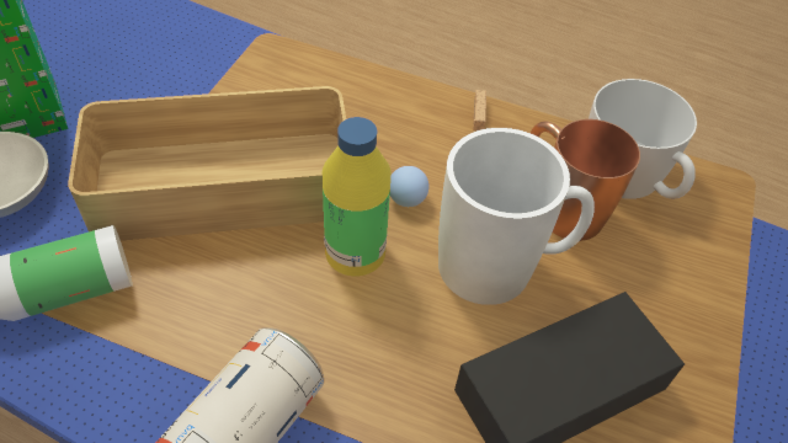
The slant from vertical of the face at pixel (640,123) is 7°.
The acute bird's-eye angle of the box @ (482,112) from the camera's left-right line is 84°.
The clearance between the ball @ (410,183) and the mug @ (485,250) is 1.6 in.
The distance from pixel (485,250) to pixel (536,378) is 4.1 in.
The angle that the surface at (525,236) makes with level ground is 89°.
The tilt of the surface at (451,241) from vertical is 2°.
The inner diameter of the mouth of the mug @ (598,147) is 2.8 in.
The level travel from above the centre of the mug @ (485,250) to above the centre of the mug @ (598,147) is 4.4 in.
